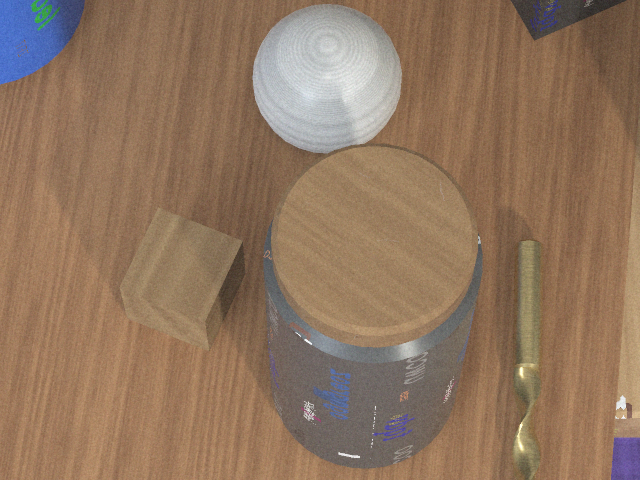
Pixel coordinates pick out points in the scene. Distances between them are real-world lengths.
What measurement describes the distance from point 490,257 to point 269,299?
0.159 meters

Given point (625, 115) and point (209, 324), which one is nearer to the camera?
point (209, 324)

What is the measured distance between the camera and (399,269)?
2.072ft

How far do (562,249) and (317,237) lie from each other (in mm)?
184

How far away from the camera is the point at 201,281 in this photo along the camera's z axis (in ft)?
2.467

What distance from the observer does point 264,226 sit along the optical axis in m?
0.797

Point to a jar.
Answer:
(369, 302)

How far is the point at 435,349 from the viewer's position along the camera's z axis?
0.648 meters

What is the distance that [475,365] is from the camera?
77.6cm

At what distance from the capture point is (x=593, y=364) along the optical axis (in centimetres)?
77.7

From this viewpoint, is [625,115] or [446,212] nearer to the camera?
[446,212]

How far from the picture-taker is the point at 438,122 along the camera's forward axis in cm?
81.3

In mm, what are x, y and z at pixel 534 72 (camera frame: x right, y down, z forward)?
(85, -66, 821)

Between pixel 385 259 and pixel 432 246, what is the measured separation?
0.015m

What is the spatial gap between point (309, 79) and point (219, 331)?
10.1 centimetres

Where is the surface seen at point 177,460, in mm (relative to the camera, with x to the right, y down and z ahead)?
(-52, 81, 762)

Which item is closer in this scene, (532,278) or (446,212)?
(446,212)

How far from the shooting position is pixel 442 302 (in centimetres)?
62.8
